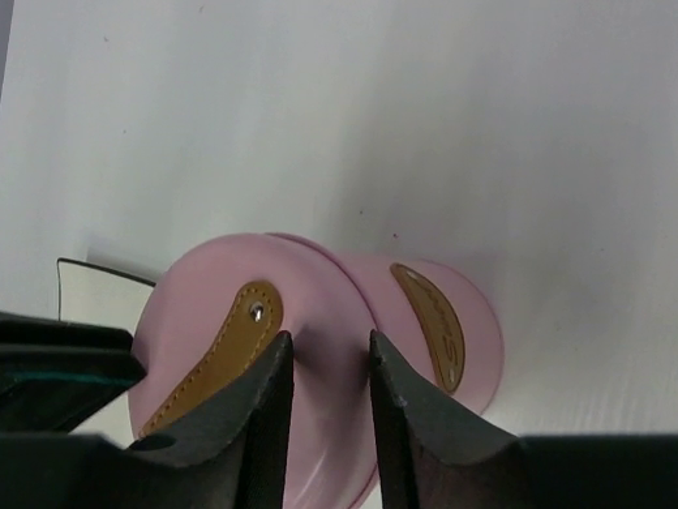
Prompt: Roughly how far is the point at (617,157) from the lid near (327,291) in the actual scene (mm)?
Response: 181

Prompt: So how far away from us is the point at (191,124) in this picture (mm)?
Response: 416

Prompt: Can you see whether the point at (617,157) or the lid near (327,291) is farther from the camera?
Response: point at (617,157)

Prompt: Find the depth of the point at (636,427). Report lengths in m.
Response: 0.238

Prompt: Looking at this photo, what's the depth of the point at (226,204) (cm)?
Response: 38.9

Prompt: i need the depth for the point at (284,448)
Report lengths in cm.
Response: 11.6

